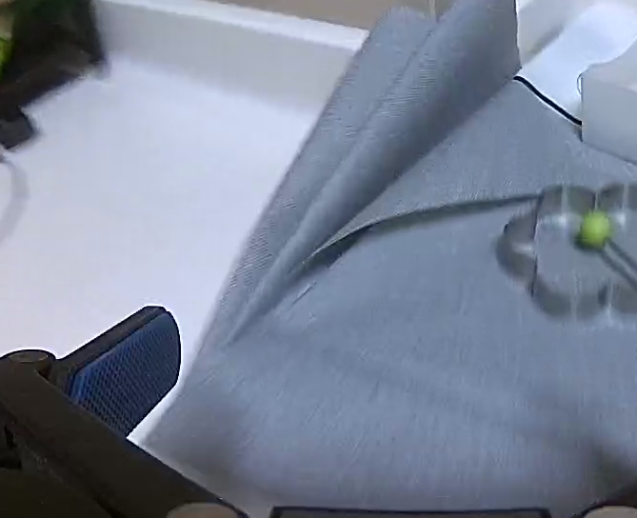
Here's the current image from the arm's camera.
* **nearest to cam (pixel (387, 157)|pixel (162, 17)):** pixel (387, 157)
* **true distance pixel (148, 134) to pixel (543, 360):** 0.294 m
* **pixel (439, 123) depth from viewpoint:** 0.329 m
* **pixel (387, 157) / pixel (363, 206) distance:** 0.024 m
